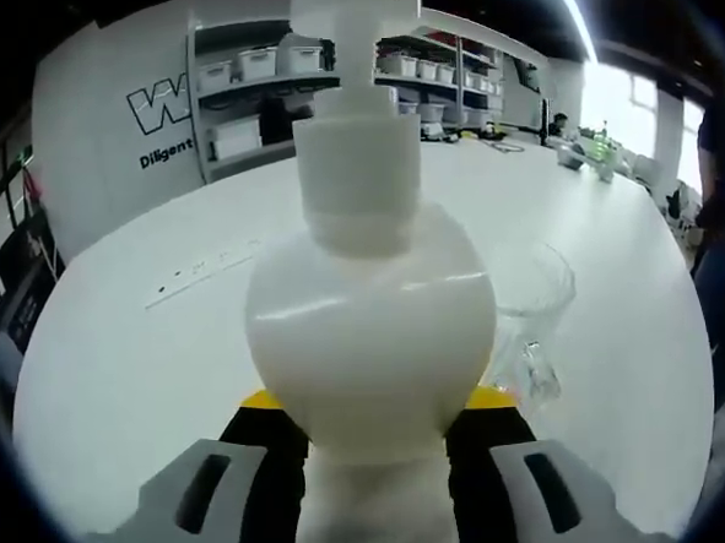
Estimate how far from the lens the point at 560,430 is. Give it in meters. 0.104 metres.
Estimate how far from the lens the point at 594,296 is. Give it in meters. 0.191 metres.
distance from camera to the point at 568,239 (meters)? 0.284 metres.
i need the depth for the point at 245,244
Give it in meters. 0.333 metres.
Is it more than 0.2 metres from the camera to the point at 548,432? Nope.
how far between the point at 245,244 and the point at 560,430
Give it in meters. 0.390 metres.
distance camera the point at 482,64
Give it in meters. 2.729 metres.
